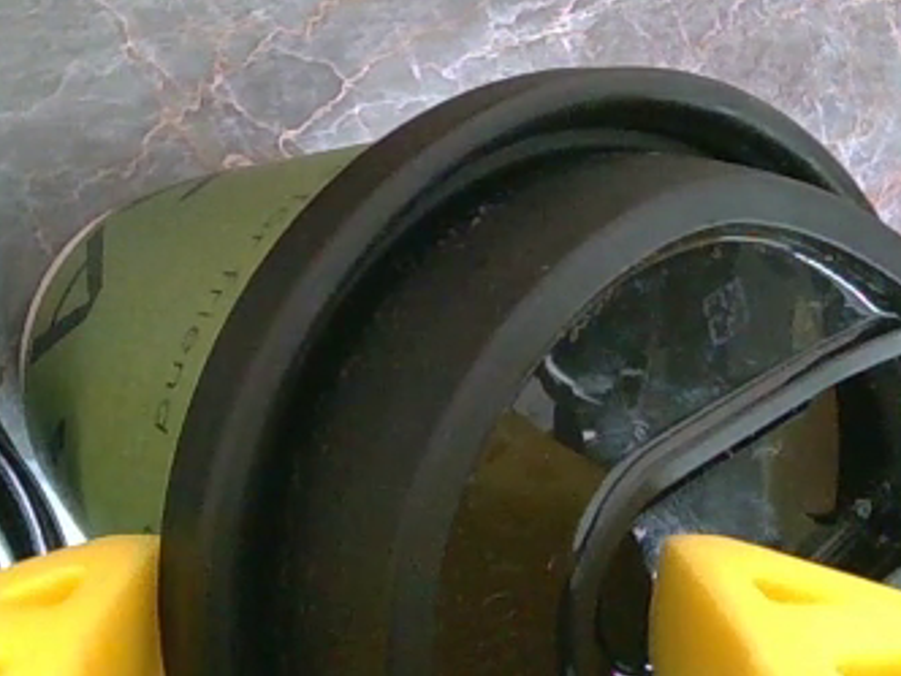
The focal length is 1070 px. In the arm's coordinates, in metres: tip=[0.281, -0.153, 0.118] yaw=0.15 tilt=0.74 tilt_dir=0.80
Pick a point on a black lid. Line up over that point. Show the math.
Black lid: pixel (356, 351)
Spot straight below the gripper: (410, 585)
Gap right in the picture ≈ -0.005 m
Gap up in the picture ≈ 0.021 m
Picture right, in the arm's axes = (cos(yaw), sin(yaw)) = (cos(0.15), sin(0.15)) = (0.989, 0.149)
Picture up, in the arm's axes = (-sin(yaw), cos(yaw)) = (-0.149, 0.989)
Move = gap right · picture right + gap up · picture up = -0.005 · (0.989, 0.149) + 0.021 · (-0.149, 0.989) = (-0.008, 0.020) m
New position = tip + move = (0.281, -0.153) + (-0.008, 0.020) = (0.273, -0.133) m
Distance to move = √((-0.008)² + 0.020²) = 0.022 m
Already lined up (within 0.02 m)? 0.022 ≥ 0.02, so no
